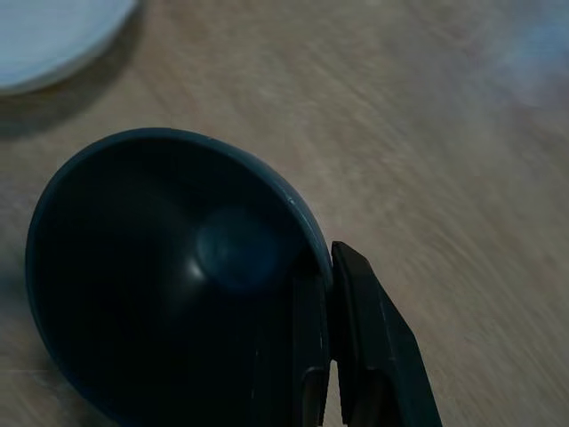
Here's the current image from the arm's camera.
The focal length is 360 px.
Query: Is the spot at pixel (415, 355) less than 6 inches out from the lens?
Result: yes
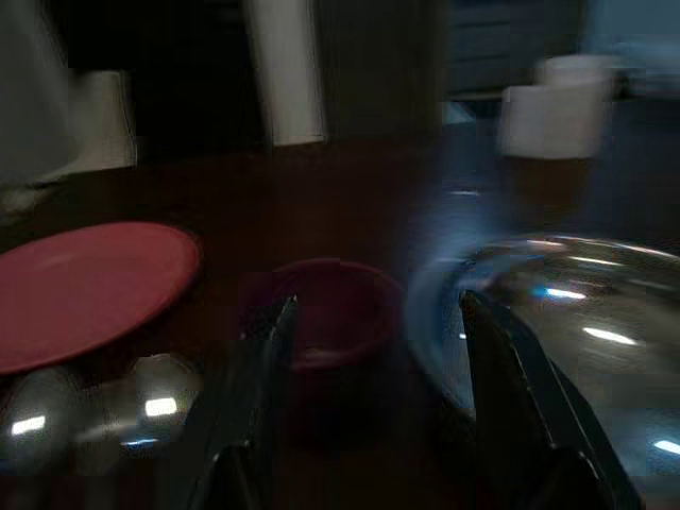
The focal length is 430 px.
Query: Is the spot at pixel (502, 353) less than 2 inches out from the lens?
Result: no
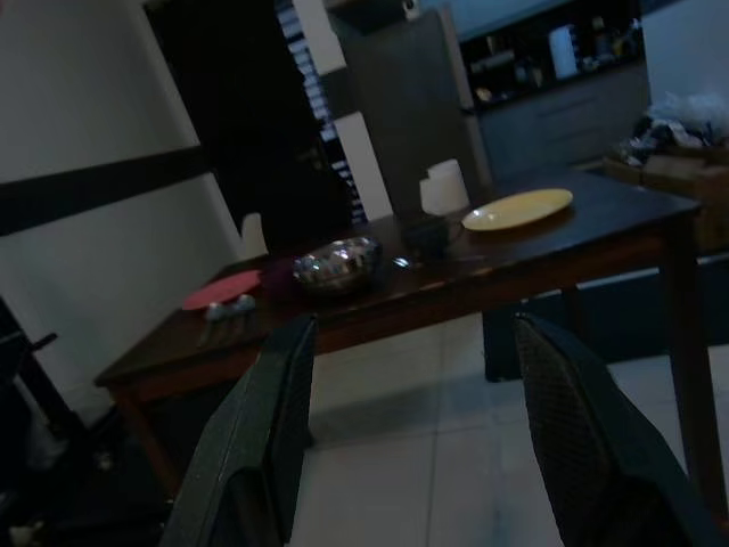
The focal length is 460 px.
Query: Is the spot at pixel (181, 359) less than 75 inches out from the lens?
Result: yes
